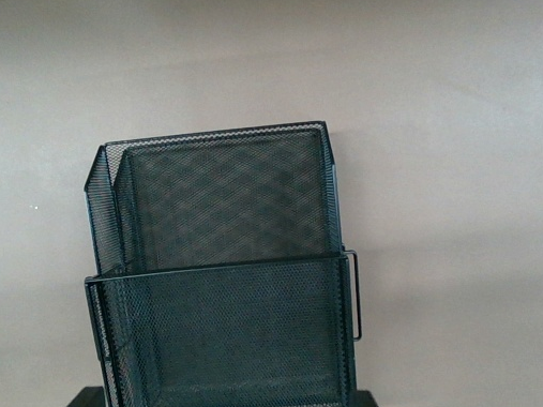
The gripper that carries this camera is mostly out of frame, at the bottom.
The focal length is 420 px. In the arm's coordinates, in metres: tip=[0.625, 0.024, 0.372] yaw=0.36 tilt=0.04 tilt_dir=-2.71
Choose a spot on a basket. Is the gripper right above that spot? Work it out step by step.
Basket: at (223, 302)
Where the gripper would land: (260, 260)
Offset right in the image ≈ -0.048 m
Offset up in the image ≈ -0.054 m
Image right, in the arm's axes = (cos(yaw), sin(yaw)) = (cos(0.36), sin(0.36)) = (0.936, 0.352)
Image up, in the arm's axes = (-sin(yaw), cos(yaw)) = (-0.352, 0.936)
Move = offset right × image right + offset up × image up = -0.048 × (0.936, 0.352) + (-0.054) × (-0.352, 0.936) = (-0.026, -0.067) m
New position = tip + move = (0.625, 0.024) + (-0.026, -0.067) = (0.599, -0.043) m
Length of the move = √((-0.026)² + (-0.067)²) = 0.072 m
Lined up (within 0.02 m)? 0.072 ≥ 0.02, so no
